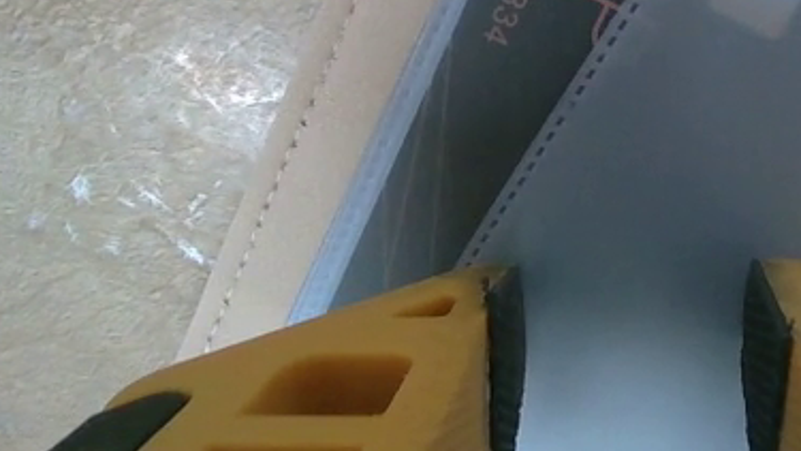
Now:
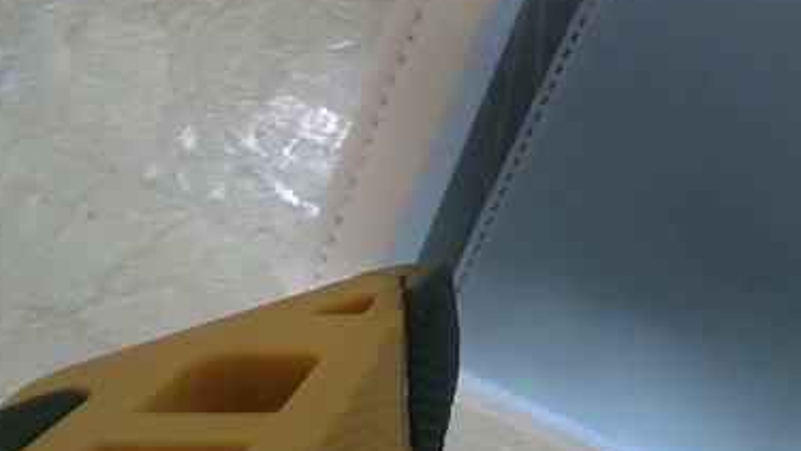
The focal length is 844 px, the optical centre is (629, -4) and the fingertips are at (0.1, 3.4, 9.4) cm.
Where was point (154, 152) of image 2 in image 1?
[39, 200]
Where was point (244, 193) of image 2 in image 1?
[142, 248]
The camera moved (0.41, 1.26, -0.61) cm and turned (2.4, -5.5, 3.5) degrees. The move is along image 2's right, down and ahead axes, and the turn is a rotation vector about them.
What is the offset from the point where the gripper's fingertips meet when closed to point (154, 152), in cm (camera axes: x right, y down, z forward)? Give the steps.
In image 1: (39, 200)
Lens distortion: small
With the camera's turn undone = (39, 200) rotated by (-2.4, 5.5, -3.5) degrees = (160, 256)
Disparity in y = 256 - 152 = 104 px
Pixels from centre = 256 - (-4) = 260 px
Depth = (focal length * move down - pixels from centre * move ahead) / disparity = (844 * 1.26 - 260 * (-0.61)) / 104 = (1063.44 - (-158.6)) / 104 = 1222.04 / 104 = 11.8 cm
Right of the camera = (x - centre x) * depth / focal length = (154 - 629) * 11.8 / 844 = -6.6 cm
Down from the camera = (y - centre y) * depth / focal length = (152 - (-4)) * 11.8 / 844 = 2.2 cm
Offset = (right, down, depth) - fingertips = (-6.6, 2.2, 11.8) - (0.1, 3.4, 9.4) = (-6.7, -1.2, 2.4) cm
If I closed now, would that point be between the fingertips? no
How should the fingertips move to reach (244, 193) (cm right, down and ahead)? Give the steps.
In image 1: (142, 248)
Lens distortion: small
With the camera's turn undone = (142, 248) rotated by (-2.4, 5.5, -3.5) degrees = (255, 300)
Disparity in y = 300 - 193 = 107 px
Pixels from centre = 300 - (-4) = 304 px
Depth = (focal length * move down - pixels from centre * move ahead) / disparity = (844 * 1.26 - 304 * (-0.61)) / 107 = (1063.44 - (-185.44)) / 107 = 1248.88 / 107 = 11.7 cm
Right of the camera = (x - centre x) * depth / focal length = (244 - 629) * 11.7 / 844 = -5.3 cm
Down from the camera = (y - centre y) * depth / focal length = (193 - (-4)) * 11.7 / 844 = 2.7 cm
Offset = (right, down, depth) - fingertips = (-5.3, 2.7, 11.7) - (0.1, 3.4, 9.4) = (-5.4, -0.7, 2.3) cm
If I closed now, would that point be between the fingertips? no
